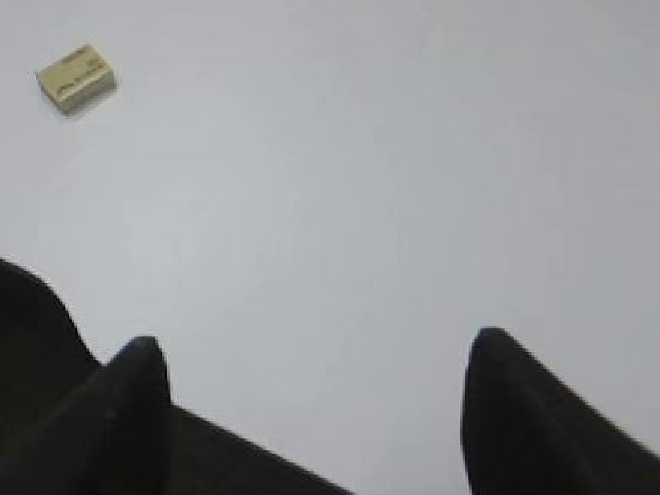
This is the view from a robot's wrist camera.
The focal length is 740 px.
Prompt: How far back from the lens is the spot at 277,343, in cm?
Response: 33.8 centimeters

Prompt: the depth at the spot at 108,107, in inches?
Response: 14.7 inches

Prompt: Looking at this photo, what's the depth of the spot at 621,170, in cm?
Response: 39.1 centimeters

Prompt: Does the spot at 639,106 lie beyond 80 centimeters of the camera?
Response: no

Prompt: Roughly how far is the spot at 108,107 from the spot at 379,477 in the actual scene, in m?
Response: 0.222 meters

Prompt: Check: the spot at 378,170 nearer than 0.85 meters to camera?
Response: yes

